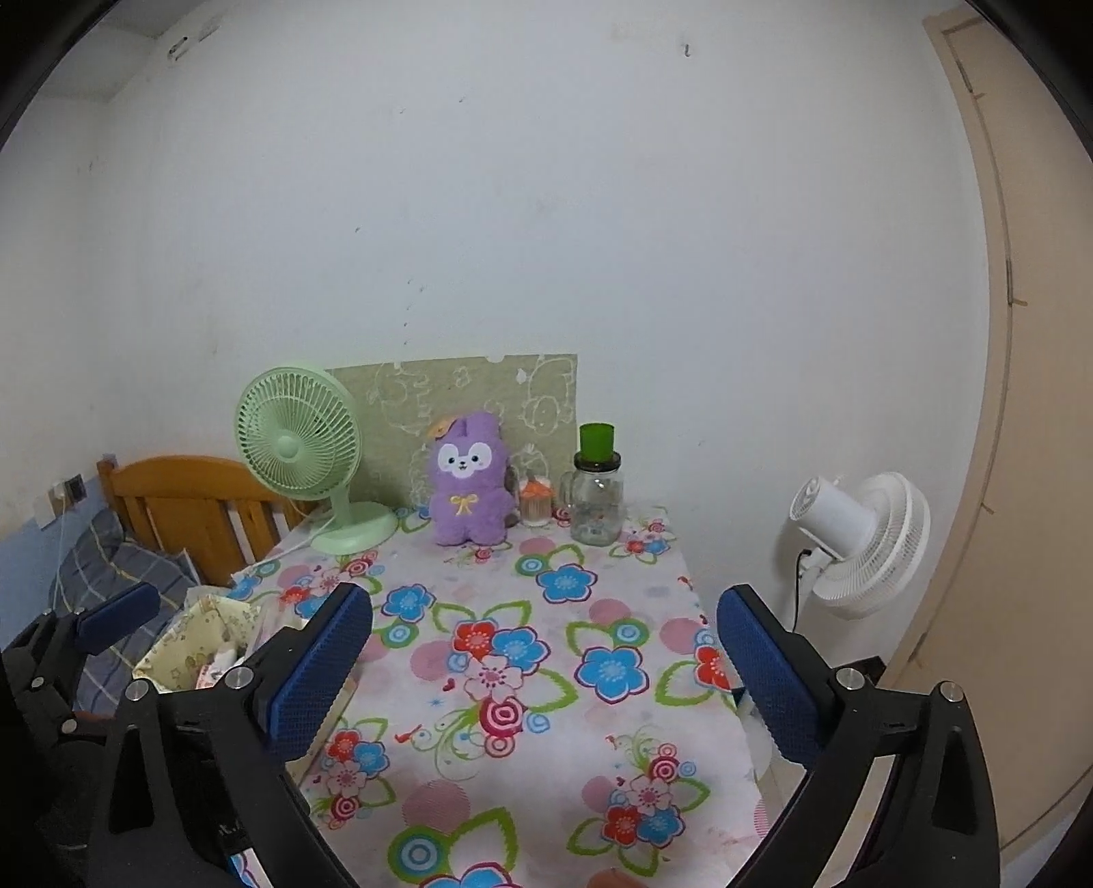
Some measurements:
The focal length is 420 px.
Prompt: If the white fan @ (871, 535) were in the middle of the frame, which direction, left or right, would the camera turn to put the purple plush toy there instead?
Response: Left

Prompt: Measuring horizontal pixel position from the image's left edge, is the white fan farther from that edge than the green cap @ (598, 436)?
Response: Yes

